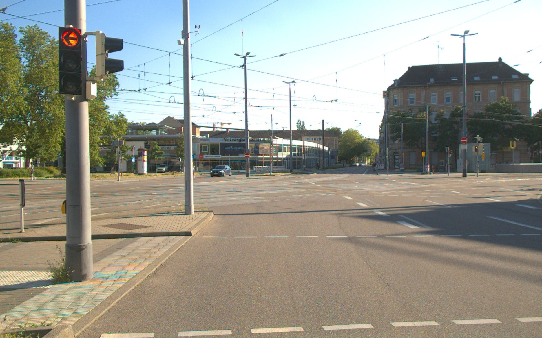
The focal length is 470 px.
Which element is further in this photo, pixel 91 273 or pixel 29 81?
pixel 29 81

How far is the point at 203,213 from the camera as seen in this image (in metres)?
13.7

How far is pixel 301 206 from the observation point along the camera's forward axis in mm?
17869

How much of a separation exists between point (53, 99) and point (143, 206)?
51460mm

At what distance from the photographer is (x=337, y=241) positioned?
9.81 metres

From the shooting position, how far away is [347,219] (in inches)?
558

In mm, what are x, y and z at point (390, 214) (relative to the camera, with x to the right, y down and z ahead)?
(3909, 1432, 15241)

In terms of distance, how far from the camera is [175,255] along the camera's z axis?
804 centimetres

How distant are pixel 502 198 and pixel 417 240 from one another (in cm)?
1424

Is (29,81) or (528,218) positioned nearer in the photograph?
(528,218)

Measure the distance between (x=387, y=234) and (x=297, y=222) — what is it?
283cm

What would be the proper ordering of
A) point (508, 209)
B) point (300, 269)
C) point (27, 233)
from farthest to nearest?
point (508, 209), point (27, 233), point (300, 269)

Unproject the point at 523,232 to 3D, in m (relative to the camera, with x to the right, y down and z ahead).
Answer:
(6.20, 1.49, 11.46)

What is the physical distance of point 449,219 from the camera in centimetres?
1397

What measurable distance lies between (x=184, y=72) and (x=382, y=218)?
7.26m

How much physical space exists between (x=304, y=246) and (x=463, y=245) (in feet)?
10.7

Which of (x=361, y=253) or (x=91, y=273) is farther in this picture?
(x=361, y=253)

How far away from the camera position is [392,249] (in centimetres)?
894

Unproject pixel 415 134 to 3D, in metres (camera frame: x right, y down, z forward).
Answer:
(24.63, -5.65, 79.68)

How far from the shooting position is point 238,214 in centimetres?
1489

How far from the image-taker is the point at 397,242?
9783mm

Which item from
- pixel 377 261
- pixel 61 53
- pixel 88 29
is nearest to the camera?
pixel 61 53

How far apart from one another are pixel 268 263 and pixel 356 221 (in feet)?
20.9
